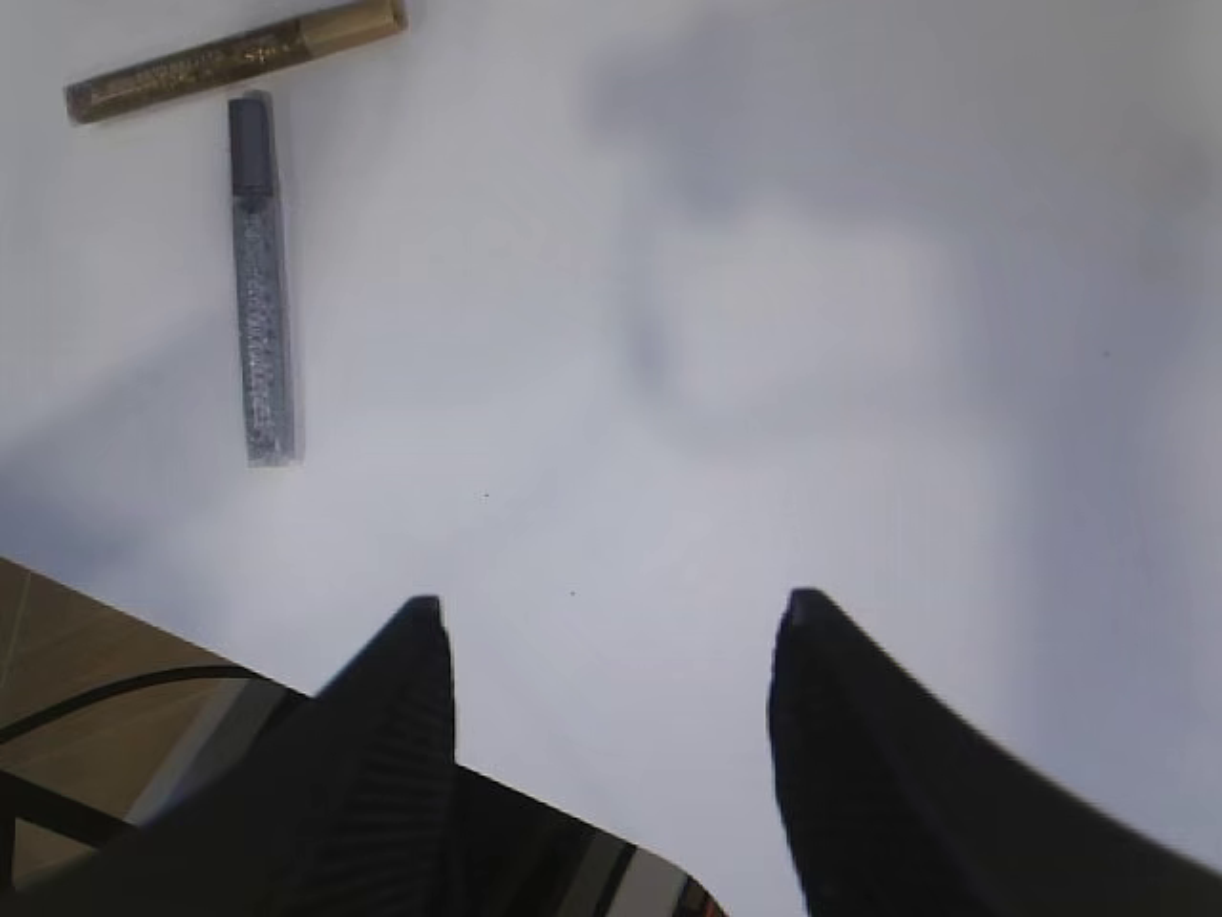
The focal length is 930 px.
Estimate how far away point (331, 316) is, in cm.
34.6
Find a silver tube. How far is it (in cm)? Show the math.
Location: (264, 304)
Edges: (249, 92), (274, 466)
Size in pixels = √((274 - 249)² + (466 - 92)²) = 375 px
Real size ≈ 13.3 cm
Depth = focal length · real size / size in pixels = 930 · 13.3 / 375 = 33.0 cm
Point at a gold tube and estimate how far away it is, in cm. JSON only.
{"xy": [231, 62], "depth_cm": 32.9}
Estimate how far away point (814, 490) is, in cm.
32.0
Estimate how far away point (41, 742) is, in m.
1.282
